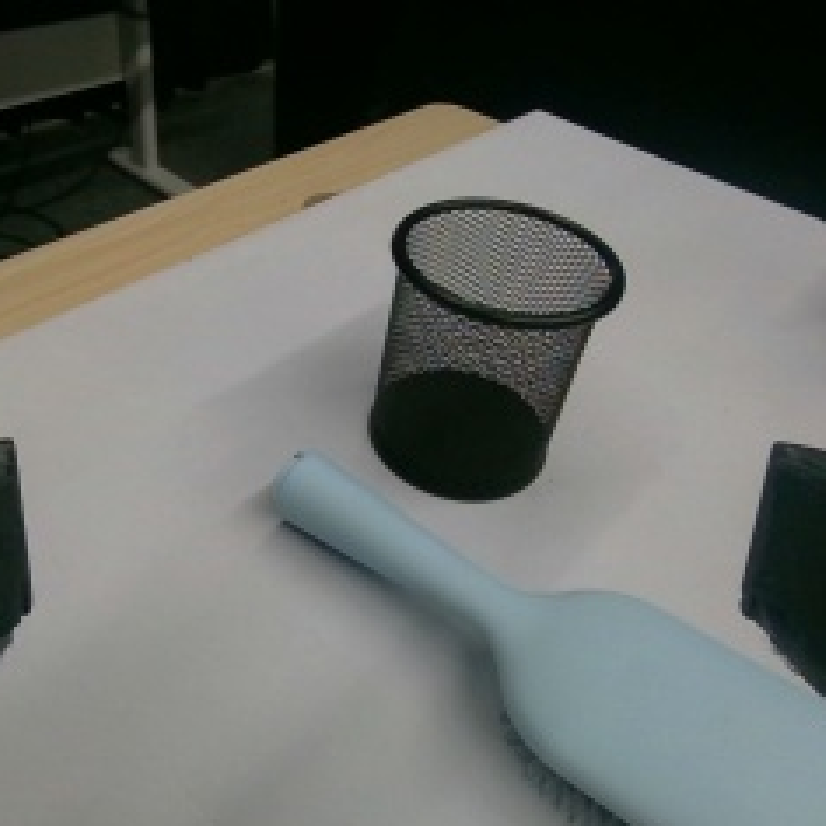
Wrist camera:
how wide would u say the cup is
3 inches.
Looking at the brush handle at pixel (330, 505), how wide is it?
1 inch.
How big is the cup along its longest side?
5 inches.
How long is the brush handle at pixel (330, 505) at its longest point?
4 inches.
What's the depth to the cup?
13 inches.
